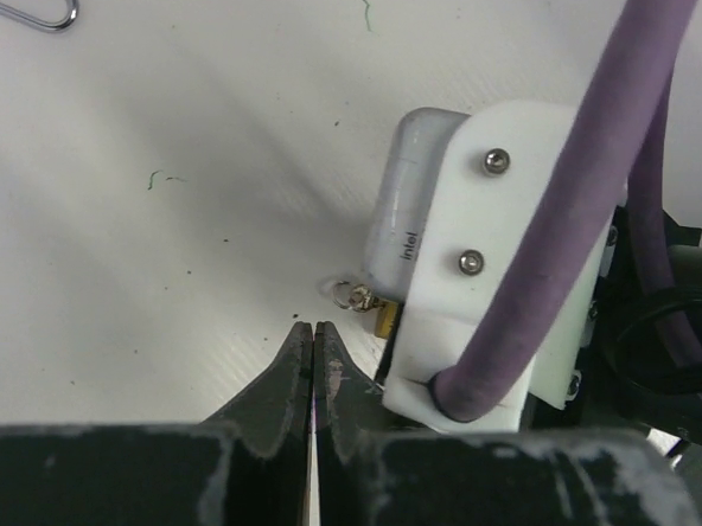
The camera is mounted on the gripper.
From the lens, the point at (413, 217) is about 9.9 cm away.
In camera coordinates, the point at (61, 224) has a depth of 22.4 cm.
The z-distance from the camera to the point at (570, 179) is 6.2 cm.
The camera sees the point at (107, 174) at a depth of 22.9 cm.
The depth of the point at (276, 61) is 25.0 cm.
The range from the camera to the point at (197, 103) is 24.0 cm.
